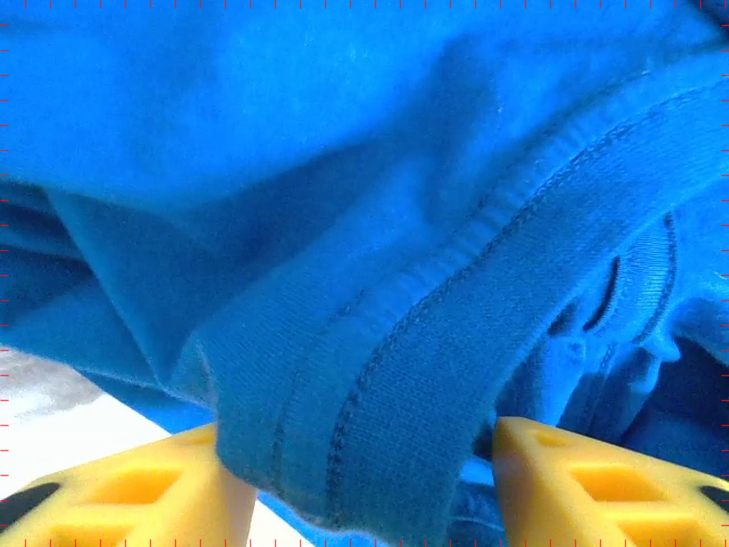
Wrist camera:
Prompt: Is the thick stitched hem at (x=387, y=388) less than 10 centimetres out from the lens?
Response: Yes.

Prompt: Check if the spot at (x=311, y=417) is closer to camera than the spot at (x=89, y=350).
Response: Yes.

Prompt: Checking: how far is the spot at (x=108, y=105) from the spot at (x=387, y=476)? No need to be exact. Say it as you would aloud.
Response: Eight centimetres.

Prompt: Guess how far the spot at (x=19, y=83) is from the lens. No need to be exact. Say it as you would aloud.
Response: Eight centimetres.

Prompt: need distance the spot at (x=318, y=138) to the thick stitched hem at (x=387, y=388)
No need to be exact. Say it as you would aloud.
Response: Five centimetres.

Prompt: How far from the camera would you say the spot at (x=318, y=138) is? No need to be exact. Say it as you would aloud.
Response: Eight centimetres.

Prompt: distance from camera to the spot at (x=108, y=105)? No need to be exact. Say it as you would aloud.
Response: Eight centimetres.

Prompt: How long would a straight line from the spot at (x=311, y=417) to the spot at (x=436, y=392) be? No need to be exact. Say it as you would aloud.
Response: Two centimetres.

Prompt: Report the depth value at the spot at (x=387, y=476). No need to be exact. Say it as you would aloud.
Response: Six centimetres.

